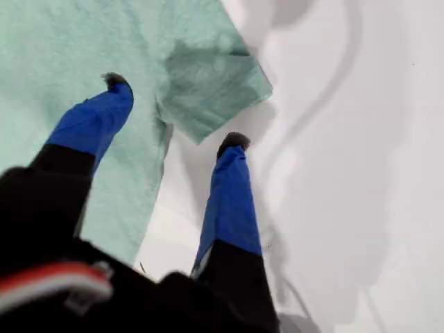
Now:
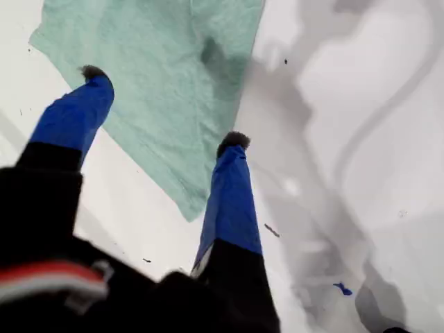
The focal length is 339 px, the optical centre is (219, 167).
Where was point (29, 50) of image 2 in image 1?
out of view
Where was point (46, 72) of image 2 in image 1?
out of view
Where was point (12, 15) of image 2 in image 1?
out of view
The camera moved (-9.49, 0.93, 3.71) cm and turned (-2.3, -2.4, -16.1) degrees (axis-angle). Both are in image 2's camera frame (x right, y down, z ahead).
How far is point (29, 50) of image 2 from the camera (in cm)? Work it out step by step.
Match in image 1: out of view, so can't triangulate
Depth ≈ 35.9 cm
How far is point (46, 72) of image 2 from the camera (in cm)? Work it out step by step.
Match in image 1: out of view, so can't triangulate
Depth ≈ 36.0 cm
